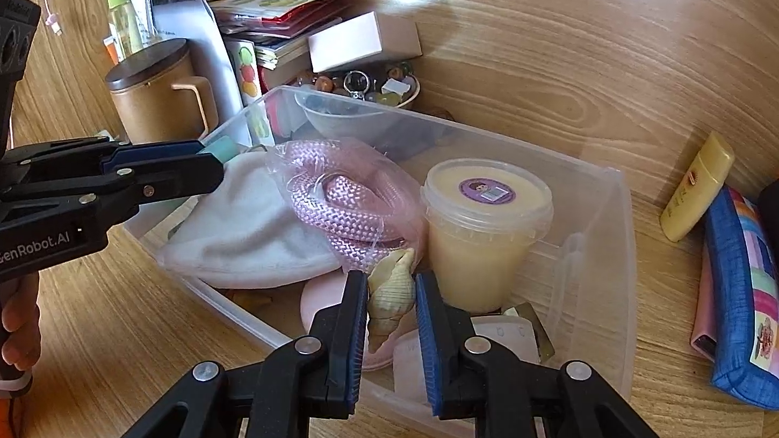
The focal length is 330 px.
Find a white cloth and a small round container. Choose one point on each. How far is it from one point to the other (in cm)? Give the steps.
White cloth: pixel (242, 237), depth ≈ 13.5 cm
Small round container: pixel (487, 210), depth ≈ 14.8 cm
Difference in the image plane ≈ 11.0 cm
Depth difference = 14.8 − 13.5 = 1.3 cm
Straight-line distance = √(difference in the image plane² + depth difference²) = √(11.0² + 1.3²) = 11.1 cm
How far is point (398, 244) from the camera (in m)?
0.142
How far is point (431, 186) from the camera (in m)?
0.163
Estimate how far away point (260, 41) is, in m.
0.245
